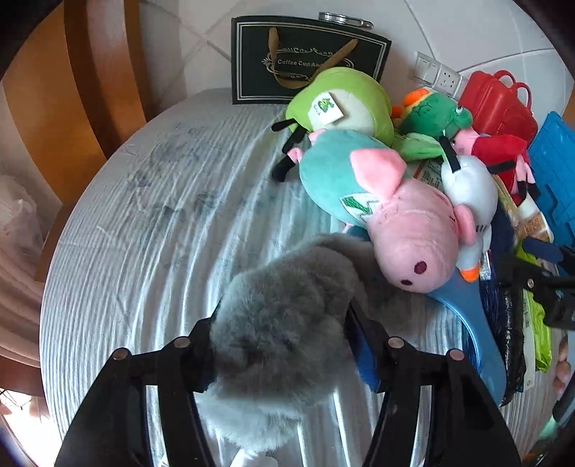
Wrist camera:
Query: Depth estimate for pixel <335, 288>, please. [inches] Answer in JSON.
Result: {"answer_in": 4.1}
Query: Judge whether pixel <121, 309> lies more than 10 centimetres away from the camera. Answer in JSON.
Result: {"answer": true}
